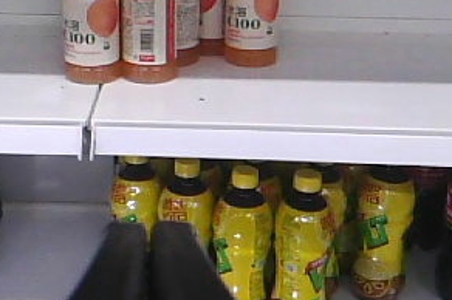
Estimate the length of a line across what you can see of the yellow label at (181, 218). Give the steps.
Real span ≈ 6.2 cm
Opposite edges: (158, 218), (211, 218)
Span in the image = 211 - 158 = 53 px
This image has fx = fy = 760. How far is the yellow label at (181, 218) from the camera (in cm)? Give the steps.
Depth = focal length * real span / span in the image = 760 * 6.2 / 53 = 88.9 cm
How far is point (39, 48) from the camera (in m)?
0.972
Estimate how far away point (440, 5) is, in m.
1.030
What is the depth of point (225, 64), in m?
0.918
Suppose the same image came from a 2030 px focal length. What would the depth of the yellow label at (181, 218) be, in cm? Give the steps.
Depth = focal length * real span / span in the image = 2030 * 6.2 / 53 = 237.5 cm
